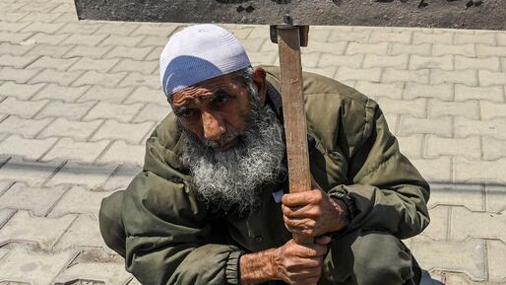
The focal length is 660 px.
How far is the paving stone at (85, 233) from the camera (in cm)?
341.4
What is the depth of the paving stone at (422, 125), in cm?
429.3
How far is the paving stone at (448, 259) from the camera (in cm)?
316.4
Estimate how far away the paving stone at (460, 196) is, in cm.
359.4
